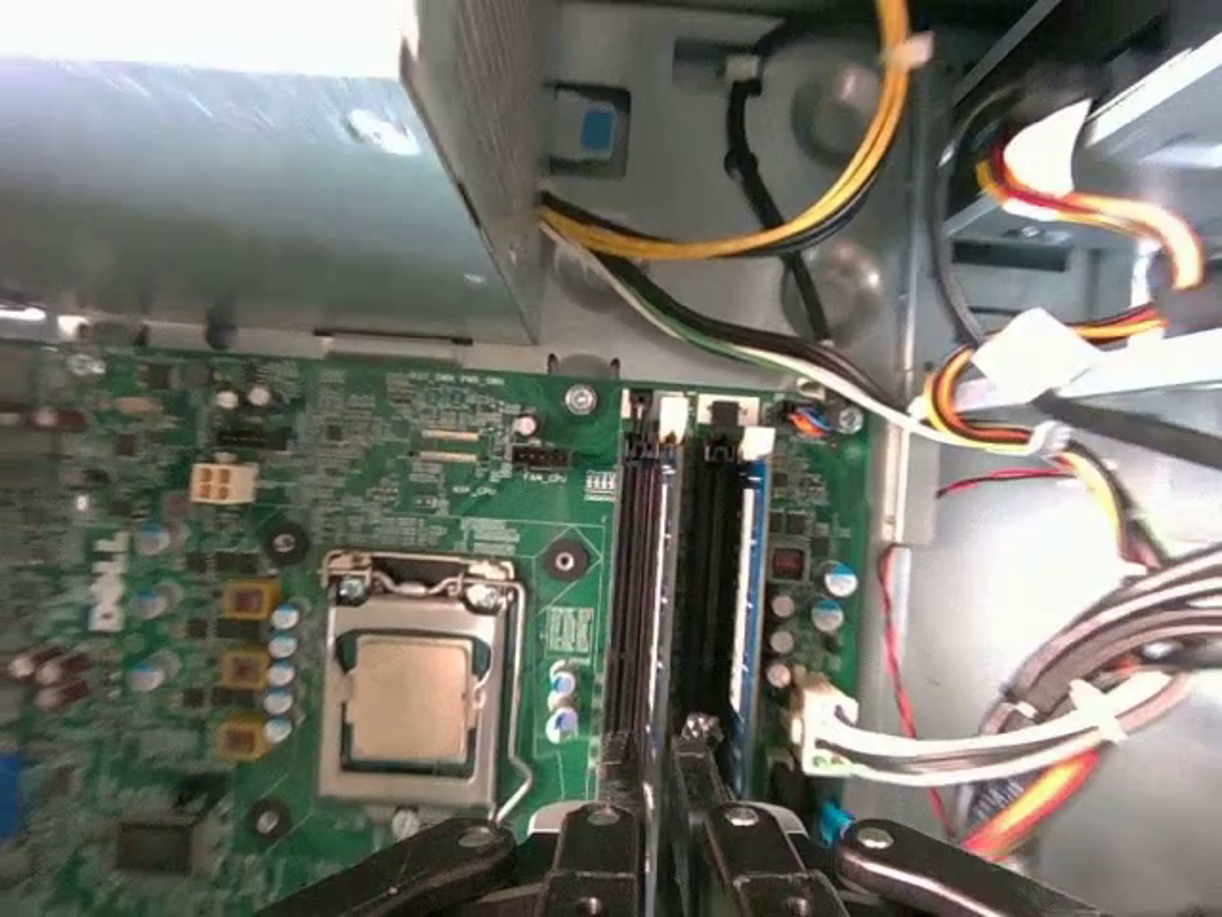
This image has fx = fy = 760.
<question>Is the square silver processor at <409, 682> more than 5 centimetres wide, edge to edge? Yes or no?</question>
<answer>no</answer>
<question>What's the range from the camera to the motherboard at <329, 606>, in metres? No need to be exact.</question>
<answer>0.20 metres</answer>
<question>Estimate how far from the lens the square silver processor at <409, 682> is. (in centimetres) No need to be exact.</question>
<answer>20 centimetres</answer>
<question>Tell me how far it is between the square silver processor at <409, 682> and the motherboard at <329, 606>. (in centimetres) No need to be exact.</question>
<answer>3 centimetres</answer>
